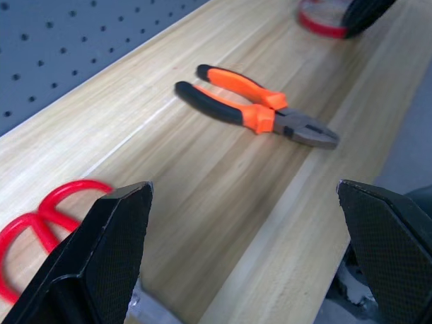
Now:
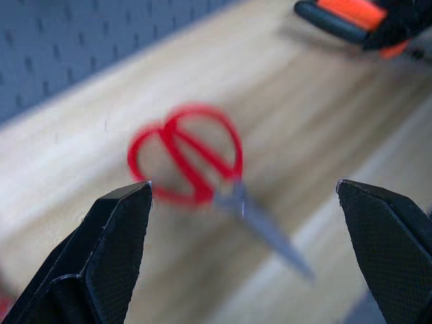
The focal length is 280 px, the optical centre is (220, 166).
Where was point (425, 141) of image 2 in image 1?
[329, 176]
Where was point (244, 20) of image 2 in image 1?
[137, 69]
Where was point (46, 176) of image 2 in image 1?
out of view
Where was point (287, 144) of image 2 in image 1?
[185, 207]
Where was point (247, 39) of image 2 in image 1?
[139, 91]
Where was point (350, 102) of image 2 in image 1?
[250, 145]
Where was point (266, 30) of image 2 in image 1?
[159, 77]
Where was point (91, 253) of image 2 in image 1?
on the gripper
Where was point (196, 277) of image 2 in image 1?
out of view
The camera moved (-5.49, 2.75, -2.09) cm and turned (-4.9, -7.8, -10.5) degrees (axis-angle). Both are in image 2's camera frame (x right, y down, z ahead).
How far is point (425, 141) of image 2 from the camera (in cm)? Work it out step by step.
Match in image 1: (329, 176)
Lens distortion: too large to triangulate
Depth ≈ 22.2 cm
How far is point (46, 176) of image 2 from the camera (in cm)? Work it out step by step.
Match in image 1: out of view, so can't triangulate
Depth ≈ 21.7 cm
